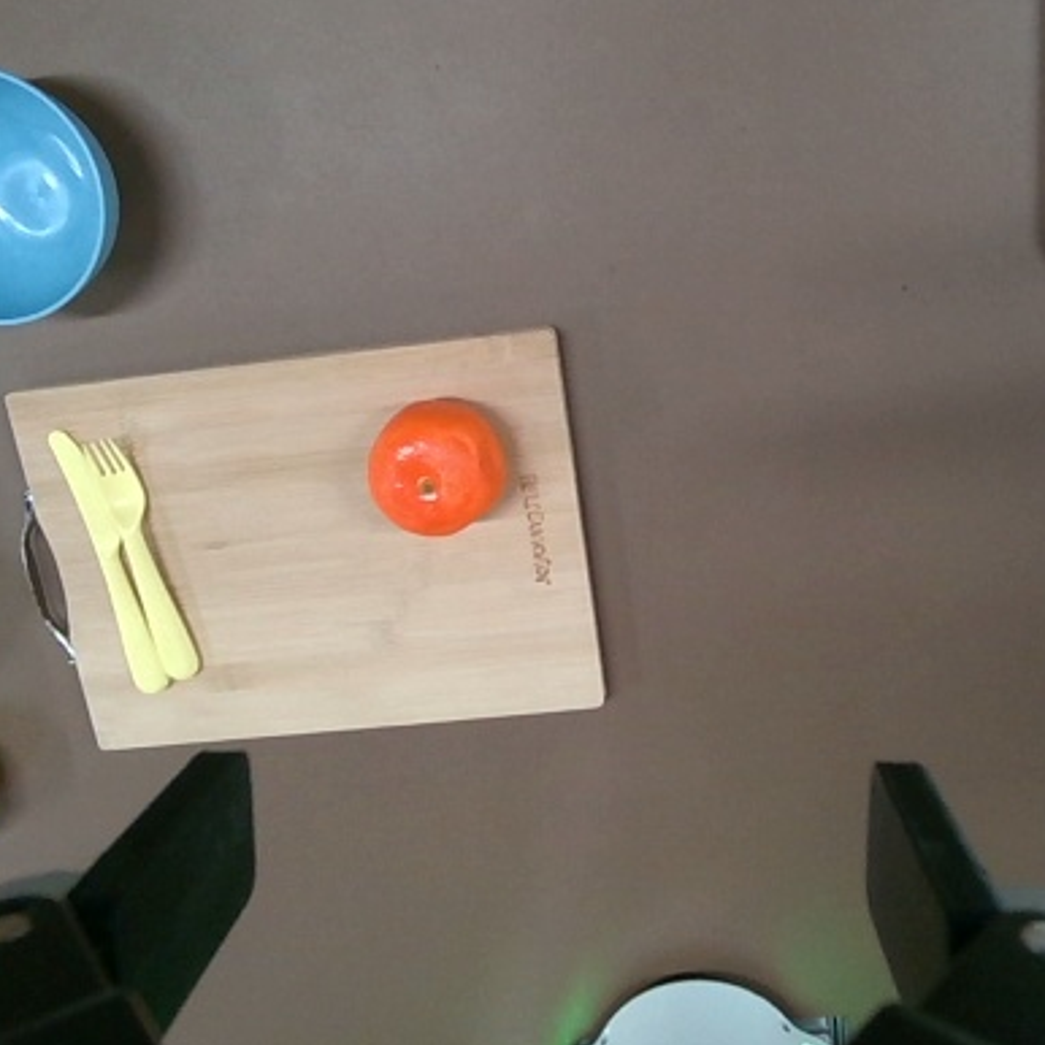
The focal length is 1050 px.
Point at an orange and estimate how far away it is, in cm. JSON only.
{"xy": [437, 464], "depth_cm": 56.0}
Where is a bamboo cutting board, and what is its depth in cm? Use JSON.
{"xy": [334, 621], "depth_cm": 64.9}
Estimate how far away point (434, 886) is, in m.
0.703
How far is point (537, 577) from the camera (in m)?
0.639
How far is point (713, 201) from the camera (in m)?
0.593
